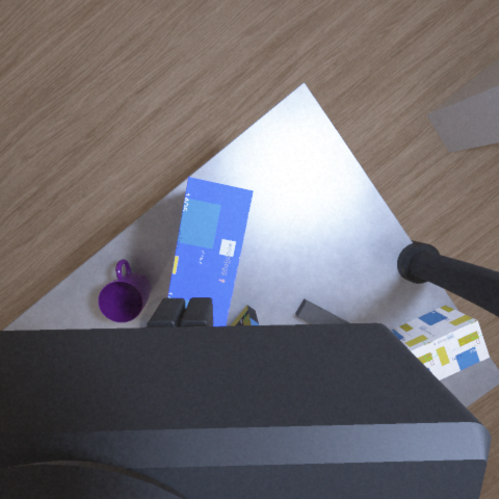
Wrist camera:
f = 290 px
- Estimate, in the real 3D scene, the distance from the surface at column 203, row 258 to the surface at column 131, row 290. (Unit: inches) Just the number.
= 12.7
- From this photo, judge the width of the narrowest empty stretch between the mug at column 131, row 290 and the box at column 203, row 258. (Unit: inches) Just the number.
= 3.0
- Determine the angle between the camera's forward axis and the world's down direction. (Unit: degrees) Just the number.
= 11
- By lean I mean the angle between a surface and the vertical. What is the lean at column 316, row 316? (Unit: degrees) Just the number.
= 90
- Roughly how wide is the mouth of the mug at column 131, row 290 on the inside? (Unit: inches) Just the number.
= 3.1
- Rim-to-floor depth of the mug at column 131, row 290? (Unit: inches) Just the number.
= 3.3
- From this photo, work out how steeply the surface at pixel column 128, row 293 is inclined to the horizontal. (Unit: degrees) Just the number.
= 1
